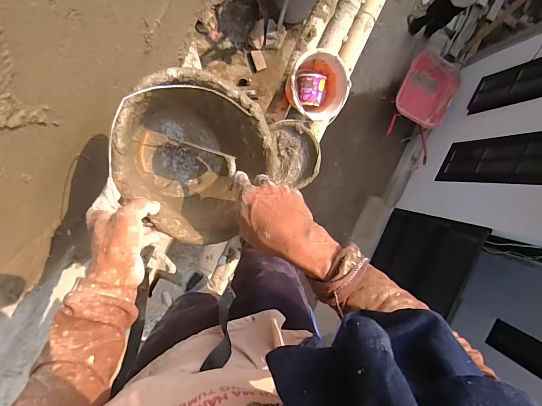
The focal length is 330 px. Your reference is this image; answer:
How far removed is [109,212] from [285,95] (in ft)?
3.35

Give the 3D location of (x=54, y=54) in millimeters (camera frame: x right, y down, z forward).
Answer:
(-251, -172, 383)

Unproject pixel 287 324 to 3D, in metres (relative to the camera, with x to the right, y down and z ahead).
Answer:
(0.025, 0.189, 0.519)

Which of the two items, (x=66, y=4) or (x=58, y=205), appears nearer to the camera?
(x=66, y=4)

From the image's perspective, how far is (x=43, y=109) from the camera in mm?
407

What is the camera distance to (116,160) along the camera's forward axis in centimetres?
42.4

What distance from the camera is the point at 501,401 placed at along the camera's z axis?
17.2 cm

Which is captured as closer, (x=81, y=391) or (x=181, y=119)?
(x=81, y=391)

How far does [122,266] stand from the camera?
388 millimetres

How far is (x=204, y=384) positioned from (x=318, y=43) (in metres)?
1.34

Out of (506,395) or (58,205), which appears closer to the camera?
(506,395)

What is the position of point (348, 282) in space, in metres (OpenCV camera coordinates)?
(0.088, 0.089, 0.377)

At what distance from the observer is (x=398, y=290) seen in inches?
15.32

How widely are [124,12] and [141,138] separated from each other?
196 mm

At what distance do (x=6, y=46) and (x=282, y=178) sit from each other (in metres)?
1.01

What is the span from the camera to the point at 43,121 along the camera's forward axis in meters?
0.42

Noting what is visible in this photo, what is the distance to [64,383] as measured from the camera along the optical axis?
333 millimetres

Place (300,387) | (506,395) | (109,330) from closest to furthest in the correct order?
(506,395) < (300,387) < (109,330)

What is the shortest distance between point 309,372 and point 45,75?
42.1 centimetres

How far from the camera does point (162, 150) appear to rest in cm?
61.8

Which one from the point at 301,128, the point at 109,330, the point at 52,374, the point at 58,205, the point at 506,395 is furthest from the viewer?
the point at 301,128

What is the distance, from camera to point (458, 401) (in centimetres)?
17.8

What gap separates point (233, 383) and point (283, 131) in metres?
1.00
